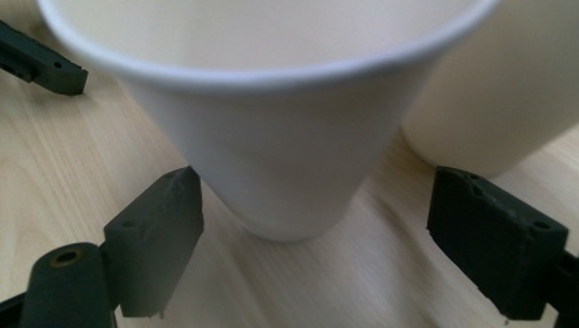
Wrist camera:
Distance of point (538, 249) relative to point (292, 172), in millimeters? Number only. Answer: 54
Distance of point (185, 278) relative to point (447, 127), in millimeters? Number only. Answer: 115
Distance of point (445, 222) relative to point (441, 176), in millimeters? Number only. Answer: 13
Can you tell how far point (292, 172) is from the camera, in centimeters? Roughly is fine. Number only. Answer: 7
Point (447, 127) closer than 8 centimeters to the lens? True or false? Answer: False.
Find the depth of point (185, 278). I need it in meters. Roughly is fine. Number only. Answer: 0.11
